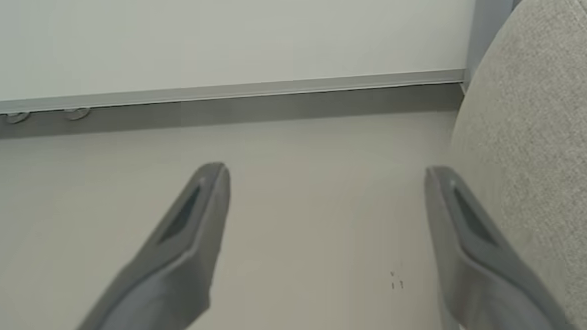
- Distance of point (378, 230) from the lens?
Options: 99 in | 21 in | 215 in | 46 in
- 21 in
- I want to know how far point (198, 56) is from the camera.
Options: 23 in | 11 in | 5 in
- 23 in
- Given point (127, 141) and point (537, 14), return the one closer to the camera.
Options: point (537, 14) | point (127, 141)
- point (537, 14)
- For point (91, 131) and point (425, 74), how much farther from the camera is the first?
Options: 4 in | 7 in
- 4 in
- What's the straight distance from point (198, 56) over to point (378, 230)?
Options: 25 in | 11 in
- 11 in
- In three-dimensional space, how far apart are point (127, 141) and point (425, 74)?
Options: 16 in | 45 in | 10 in | 27 in
- 16 in
- Along the viewing direction, how far away is point (554, 73)?
Options: 25 in | 15 in | 42 in | 9 in
- 9 in
